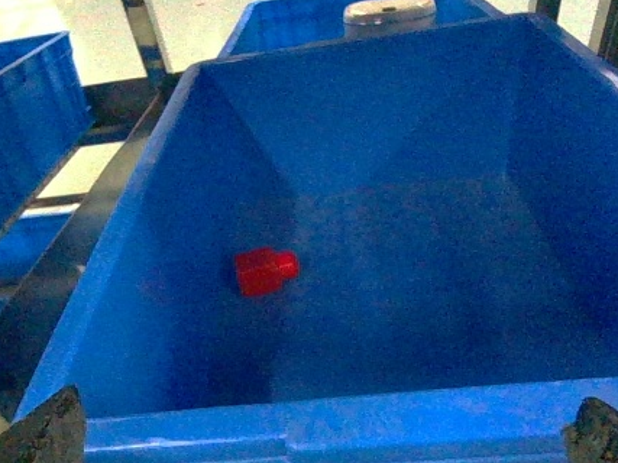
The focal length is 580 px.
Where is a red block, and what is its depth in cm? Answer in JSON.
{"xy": [267, 272], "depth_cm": 54.9}
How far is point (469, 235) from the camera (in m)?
0.586
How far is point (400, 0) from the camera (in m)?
0.840
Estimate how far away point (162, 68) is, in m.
1.010
